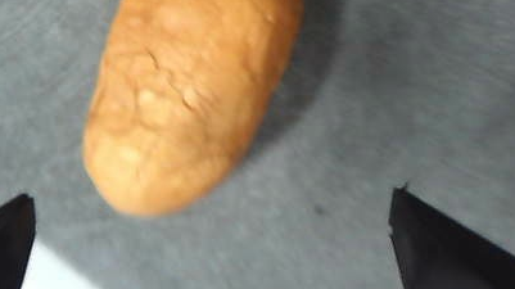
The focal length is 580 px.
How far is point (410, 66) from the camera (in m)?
0.18
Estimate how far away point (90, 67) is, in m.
0.22
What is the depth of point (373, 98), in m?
0.19
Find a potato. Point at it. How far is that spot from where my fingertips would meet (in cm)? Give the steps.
Where the fingertips would meet: at (216, 211), depth: about 12.3 cm
Potato: at (192, 76), depth: about 15.7 cm
Forward = object depth - fingertip depth = 15.7 - 12.3 = 3.4 cm
Right of the fingertips: about -0.6 cm
Down from the fingertips: about -2.9 cm
Distance = sqrt(forward^2 + right^2 + down^2) = sqrt(3.4^2 + (-0.6)^2 + (-2.9)^2) = 4.5 cm
